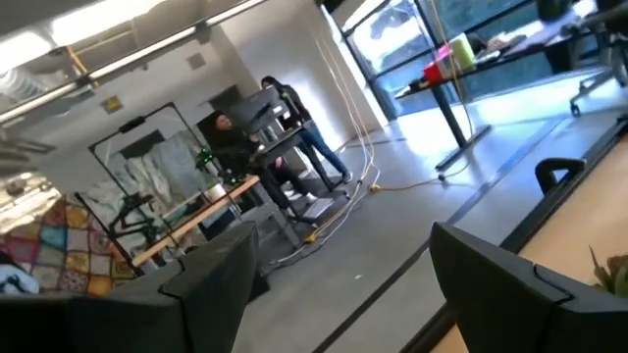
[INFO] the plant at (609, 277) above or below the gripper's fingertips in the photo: below
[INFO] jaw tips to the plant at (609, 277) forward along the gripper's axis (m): 0.150
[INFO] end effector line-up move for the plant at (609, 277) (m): 0.263 to the right; 0.132 down
